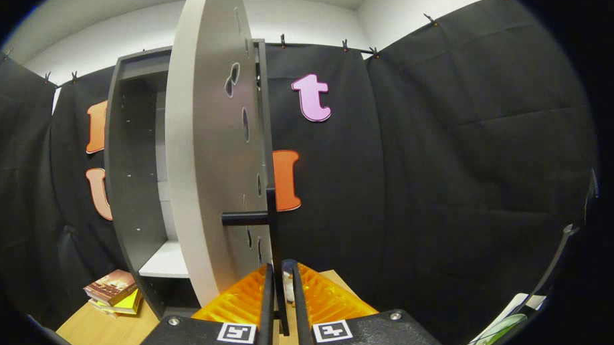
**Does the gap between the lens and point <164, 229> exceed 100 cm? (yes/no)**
No

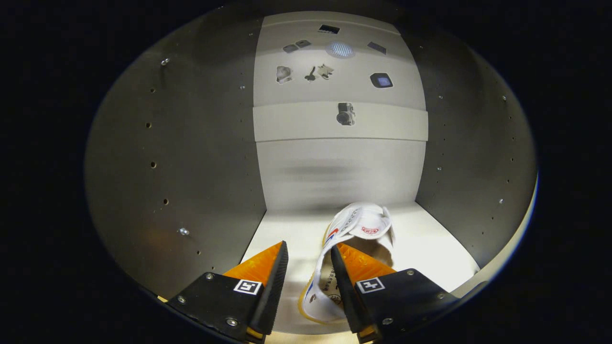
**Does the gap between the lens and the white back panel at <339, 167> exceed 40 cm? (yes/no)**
No

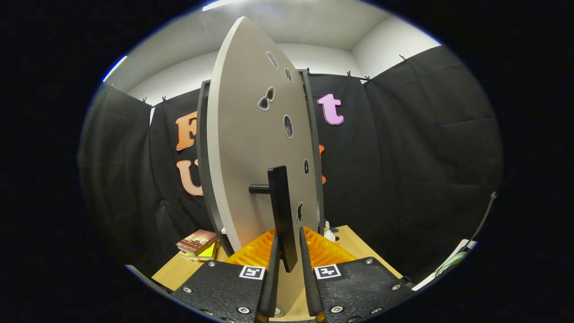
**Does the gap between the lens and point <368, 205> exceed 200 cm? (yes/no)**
No

